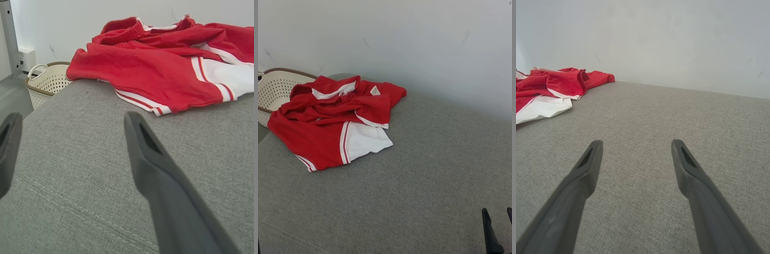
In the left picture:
> From the camera's point of view, is point (x=73, y=205) or point (x=174, y=66) farther away? Tell me briefly.
Farther: point (x=174, y=66)
> From the camera's point of view, is point (x=162, y=84) or point (x=63, y=243) farther away? Tell me briefly.
Farther: point (x=162, y=84)
> From the camera's point of view, is point (x=116, y=194) or point (x=26, y=142) farther away? Tell me briefly.
Farther: point (x=26, y=142)
